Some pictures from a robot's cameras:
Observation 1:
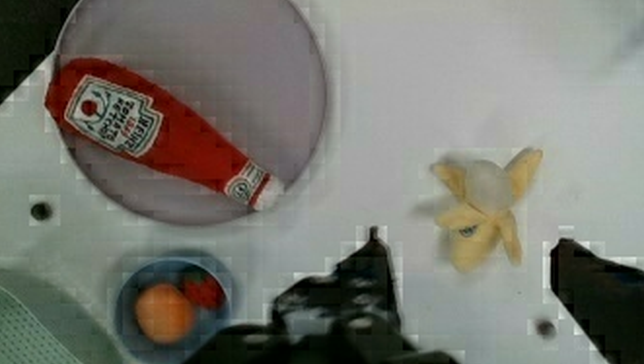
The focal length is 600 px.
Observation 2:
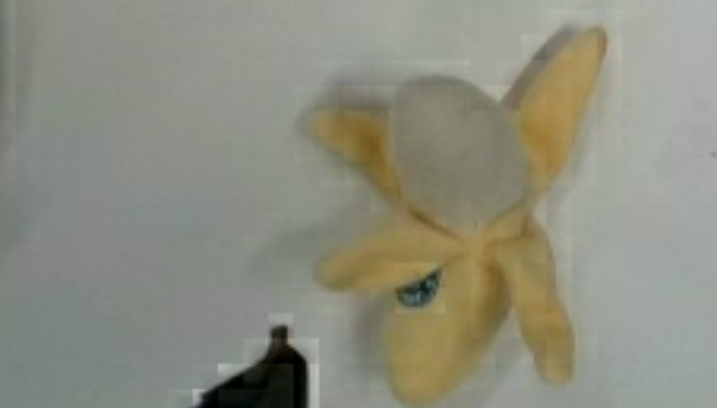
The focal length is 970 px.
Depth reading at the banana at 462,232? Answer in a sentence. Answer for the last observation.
Its depth is about 319 mm.
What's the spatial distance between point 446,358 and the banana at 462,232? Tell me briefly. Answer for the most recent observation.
Straight line: 42 mm.
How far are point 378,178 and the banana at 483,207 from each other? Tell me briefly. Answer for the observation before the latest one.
Straight line: 106 mm.
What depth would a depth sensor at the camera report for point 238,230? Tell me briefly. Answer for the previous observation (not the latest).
Around 592 mm.
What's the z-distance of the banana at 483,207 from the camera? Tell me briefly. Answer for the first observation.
Estimated at 578 mm.
